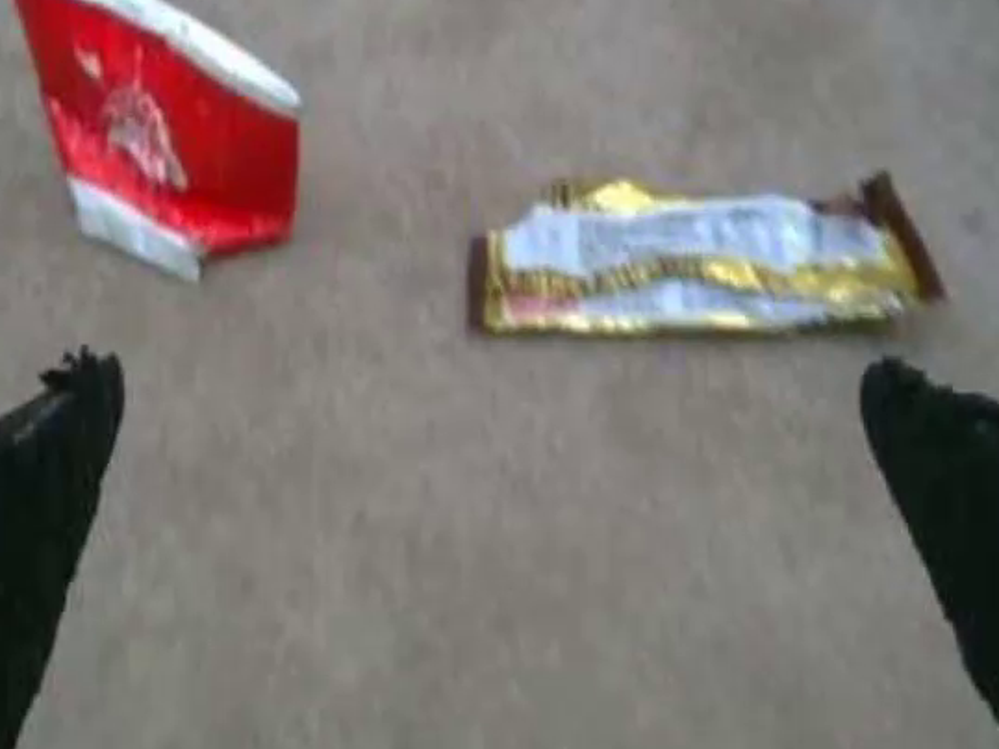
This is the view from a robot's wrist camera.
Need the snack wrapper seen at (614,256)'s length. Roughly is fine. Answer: ~20 centimeters
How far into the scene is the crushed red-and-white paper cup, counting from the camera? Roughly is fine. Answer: ~40 centimeters
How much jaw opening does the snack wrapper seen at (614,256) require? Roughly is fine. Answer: ~6 centimeters
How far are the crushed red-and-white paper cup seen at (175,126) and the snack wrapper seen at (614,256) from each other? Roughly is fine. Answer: ~20 centimeters
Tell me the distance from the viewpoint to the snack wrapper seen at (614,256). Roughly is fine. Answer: ~41 centimeters
